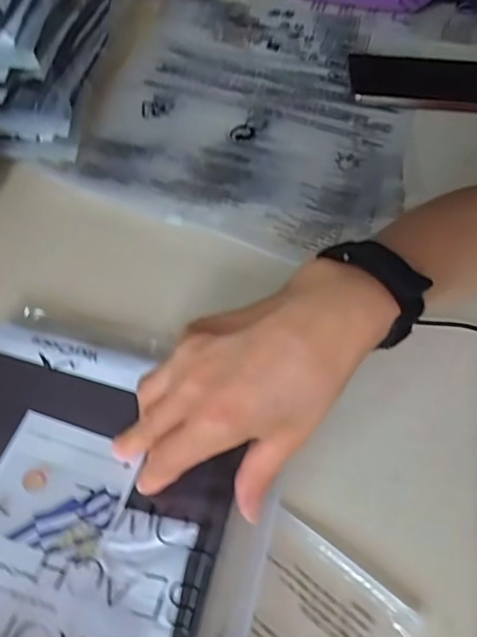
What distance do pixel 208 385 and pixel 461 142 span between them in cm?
46.5

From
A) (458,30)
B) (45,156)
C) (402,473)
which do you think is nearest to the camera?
(402,473)

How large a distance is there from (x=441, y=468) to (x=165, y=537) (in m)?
0.18

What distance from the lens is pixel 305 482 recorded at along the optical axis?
0.33 m

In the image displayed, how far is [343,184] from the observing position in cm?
48.8

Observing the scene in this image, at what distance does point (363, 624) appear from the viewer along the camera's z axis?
0.28m

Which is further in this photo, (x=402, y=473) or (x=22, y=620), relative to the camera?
(x=402, y=473)

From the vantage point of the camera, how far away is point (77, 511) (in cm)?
29.8

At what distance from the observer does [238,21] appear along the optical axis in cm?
65.2

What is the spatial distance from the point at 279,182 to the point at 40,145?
0.706 ft

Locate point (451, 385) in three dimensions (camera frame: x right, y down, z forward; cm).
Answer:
(14.7, 4.8, 37.0)

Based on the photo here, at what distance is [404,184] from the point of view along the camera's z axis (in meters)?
0.49

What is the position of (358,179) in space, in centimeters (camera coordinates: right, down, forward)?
(10.8, -12.5, 49.1)

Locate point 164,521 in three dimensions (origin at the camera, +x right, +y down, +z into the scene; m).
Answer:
(-0.042, 0.115, 0.295)

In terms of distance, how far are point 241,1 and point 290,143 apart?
10.79 inches

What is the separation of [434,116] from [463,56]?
10.6 centimetres

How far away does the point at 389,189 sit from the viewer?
1.598 ft

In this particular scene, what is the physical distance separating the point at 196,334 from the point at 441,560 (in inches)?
7.84

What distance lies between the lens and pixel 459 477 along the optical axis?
1.112 feet

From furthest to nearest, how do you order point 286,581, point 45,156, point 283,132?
point 283,132
point 45,156
point 286,581

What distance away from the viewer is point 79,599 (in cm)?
26.5

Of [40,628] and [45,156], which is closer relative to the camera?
[40,628]
